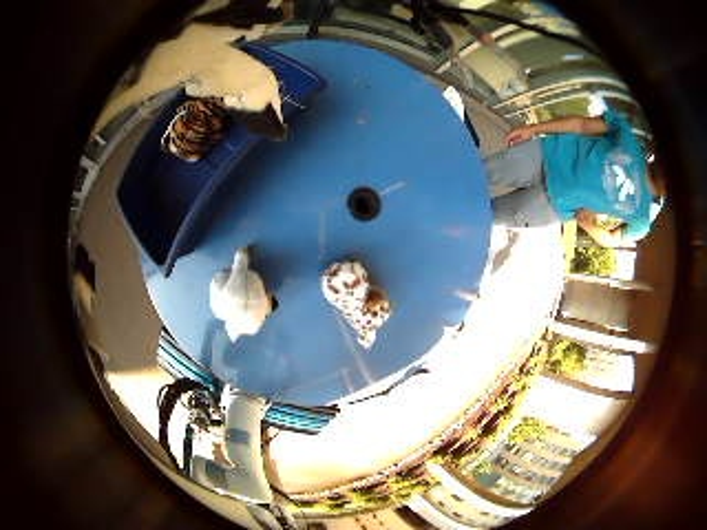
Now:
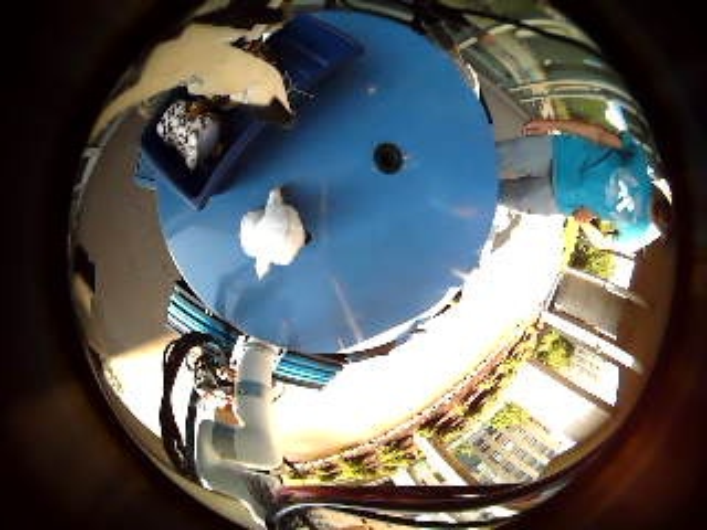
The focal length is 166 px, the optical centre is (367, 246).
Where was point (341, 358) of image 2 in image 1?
[333, 408]
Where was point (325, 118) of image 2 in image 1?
[294, 161]
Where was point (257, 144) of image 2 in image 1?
[222, 196]
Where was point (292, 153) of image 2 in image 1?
[259, 204]
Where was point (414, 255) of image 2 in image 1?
[404, 302]
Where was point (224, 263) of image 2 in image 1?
[201, 319]
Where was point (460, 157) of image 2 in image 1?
[449, 188]
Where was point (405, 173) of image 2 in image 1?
[386, 216]
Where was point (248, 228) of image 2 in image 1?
[215, 294]
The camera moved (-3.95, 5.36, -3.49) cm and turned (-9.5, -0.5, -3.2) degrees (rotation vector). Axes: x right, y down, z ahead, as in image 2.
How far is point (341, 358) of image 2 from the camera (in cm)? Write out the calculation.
Same point in image 1: (333, 408)
Lens distortion: too large to triangulate
Depth ≈ 52.0 cm
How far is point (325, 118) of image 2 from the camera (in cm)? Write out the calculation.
Same point in image 1: (294, 161)
Lens distortion: too large to triangulate
Depth ≈ 27.9 cm
